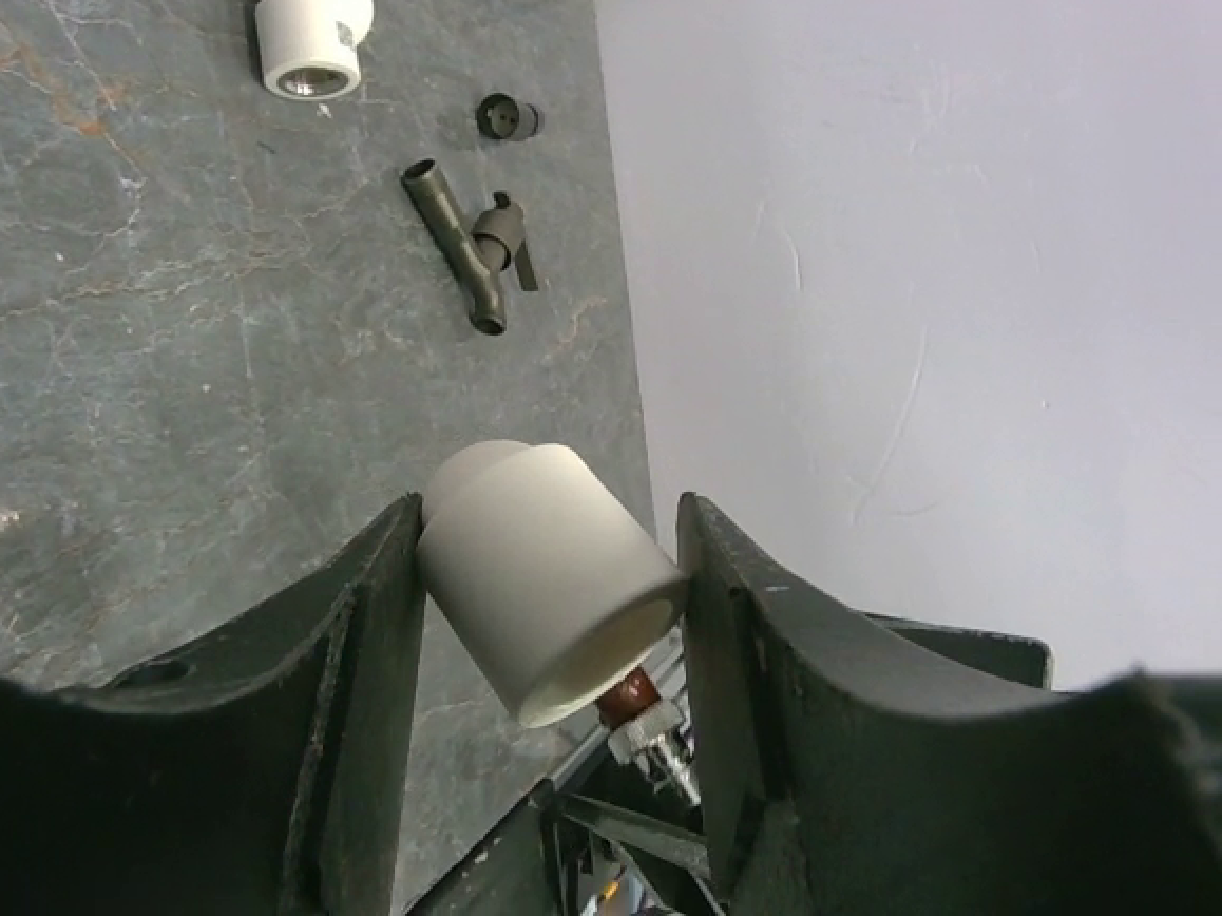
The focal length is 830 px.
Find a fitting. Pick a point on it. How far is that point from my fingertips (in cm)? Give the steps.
Where the fingertips would meet: pixel (555, 515), depth ≈ 14.9 cm
Fitting: pixel (543, 575), depth ≈ 12.2 cm
Ahead = object depth − fingertip depth = 12.2 − 14.9 = -2.7 cm
Right of the fingertips ≈ -0.2 cm
Down from the fingertips ≈ 0.5 cm
Total distance = √(ahead² + right² + down²) = √((-2.7)² + (-0.2)² + 0.5²) = 2.8 cm
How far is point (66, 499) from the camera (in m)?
0.226
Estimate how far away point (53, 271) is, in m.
0.231
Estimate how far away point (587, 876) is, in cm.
51.1
